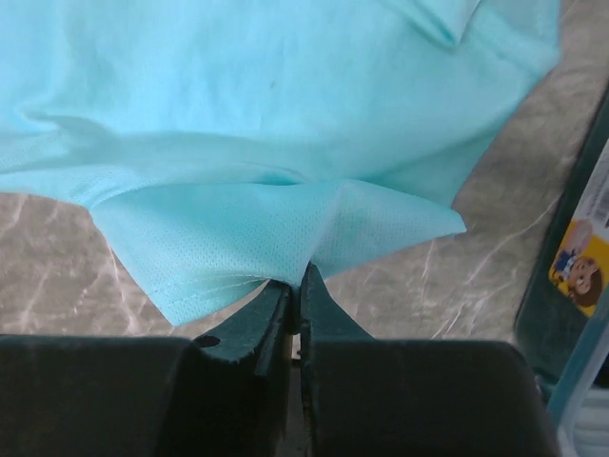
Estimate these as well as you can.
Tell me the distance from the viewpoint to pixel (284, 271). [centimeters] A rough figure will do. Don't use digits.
thirteen centimetres
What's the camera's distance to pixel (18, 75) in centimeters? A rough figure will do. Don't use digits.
nineteen centimetres
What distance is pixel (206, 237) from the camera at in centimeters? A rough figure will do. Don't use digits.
fifteen centimetres
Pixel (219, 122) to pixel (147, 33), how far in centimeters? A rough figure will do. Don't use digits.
five centimetres
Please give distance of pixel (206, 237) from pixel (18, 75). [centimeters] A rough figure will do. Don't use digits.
fourteen centimetres
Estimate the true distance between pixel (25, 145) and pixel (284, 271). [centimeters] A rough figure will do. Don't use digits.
sixteen centimetres
